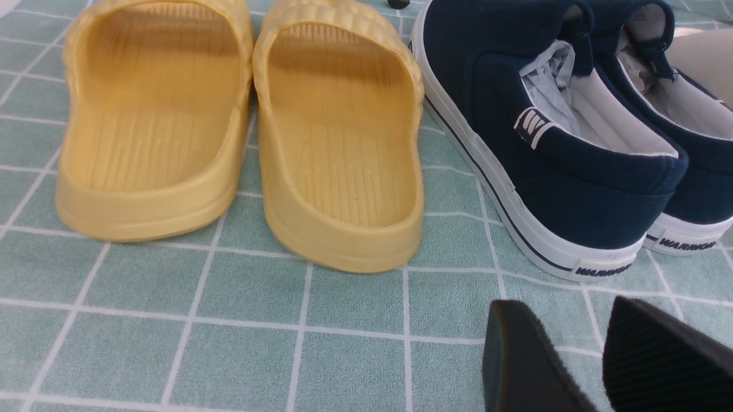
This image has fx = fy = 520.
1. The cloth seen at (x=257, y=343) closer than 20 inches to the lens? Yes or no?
Yes
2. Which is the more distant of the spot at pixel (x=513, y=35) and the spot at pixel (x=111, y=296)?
spot at pixel (x=513, y=35)
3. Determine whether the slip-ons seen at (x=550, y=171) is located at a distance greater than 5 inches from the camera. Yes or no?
Yes
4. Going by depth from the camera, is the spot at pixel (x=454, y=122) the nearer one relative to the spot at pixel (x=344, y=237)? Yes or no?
No
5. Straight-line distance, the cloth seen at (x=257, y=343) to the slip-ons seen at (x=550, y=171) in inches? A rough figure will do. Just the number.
7
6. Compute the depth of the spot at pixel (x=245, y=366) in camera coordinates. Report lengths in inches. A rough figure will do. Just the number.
10
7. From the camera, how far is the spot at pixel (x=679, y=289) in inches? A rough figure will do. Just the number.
13
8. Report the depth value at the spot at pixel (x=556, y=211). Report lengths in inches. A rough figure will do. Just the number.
12
